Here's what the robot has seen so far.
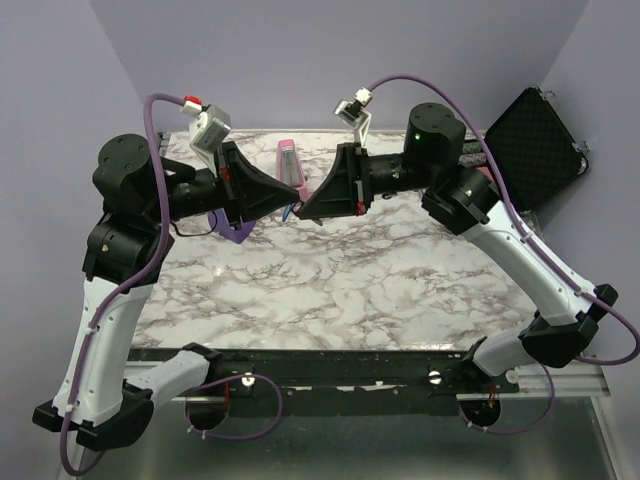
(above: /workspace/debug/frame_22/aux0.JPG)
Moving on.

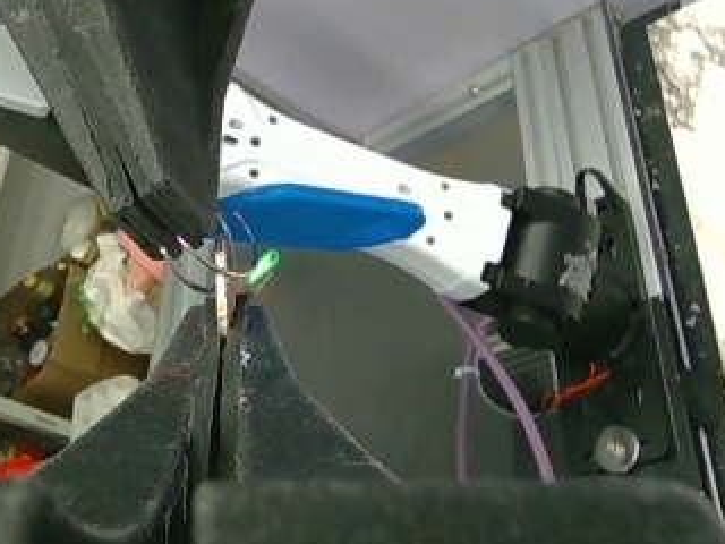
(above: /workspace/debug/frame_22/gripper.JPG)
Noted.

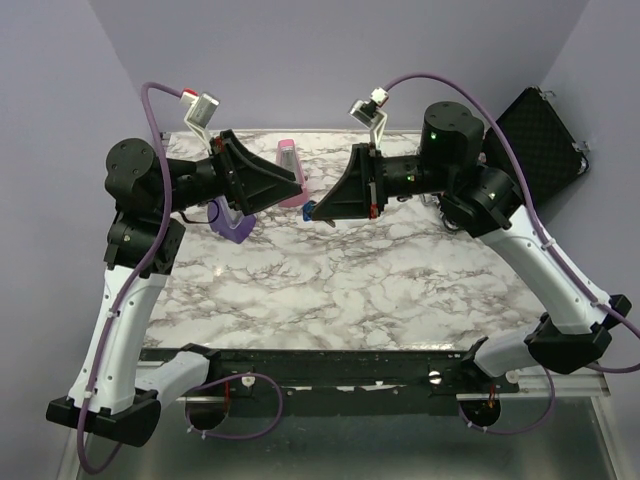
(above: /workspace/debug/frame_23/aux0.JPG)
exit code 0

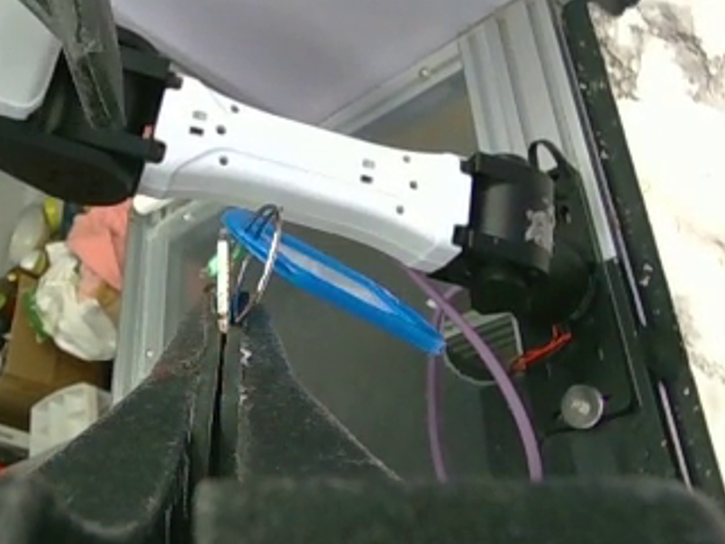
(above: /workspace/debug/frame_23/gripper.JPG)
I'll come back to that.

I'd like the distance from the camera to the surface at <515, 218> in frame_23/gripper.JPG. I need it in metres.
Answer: approximately 0.560 m
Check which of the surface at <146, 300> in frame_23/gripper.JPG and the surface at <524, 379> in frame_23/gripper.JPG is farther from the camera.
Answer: the surface at <146, 300> in frame_23/gripper.JPG
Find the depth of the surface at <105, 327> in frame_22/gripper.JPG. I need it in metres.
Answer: approximately 2.084 m
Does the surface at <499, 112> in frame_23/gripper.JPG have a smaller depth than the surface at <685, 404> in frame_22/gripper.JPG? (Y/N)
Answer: N
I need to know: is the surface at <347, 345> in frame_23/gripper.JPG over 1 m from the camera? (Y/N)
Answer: N
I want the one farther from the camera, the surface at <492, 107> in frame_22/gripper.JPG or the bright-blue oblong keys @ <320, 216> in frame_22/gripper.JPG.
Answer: the surface at <492, 107> in frame_22/gripper.JPG
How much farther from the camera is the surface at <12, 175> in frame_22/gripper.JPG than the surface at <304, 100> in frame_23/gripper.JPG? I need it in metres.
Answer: 1.665 m
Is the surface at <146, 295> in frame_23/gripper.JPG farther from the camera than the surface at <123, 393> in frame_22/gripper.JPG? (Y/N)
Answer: N
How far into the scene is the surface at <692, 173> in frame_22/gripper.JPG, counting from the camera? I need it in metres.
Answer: approximately 0.651 m
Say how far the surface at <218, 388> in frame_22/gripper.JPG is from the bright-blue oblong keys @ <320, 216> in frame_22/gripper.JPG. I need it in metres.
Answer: approximately 0.402 m
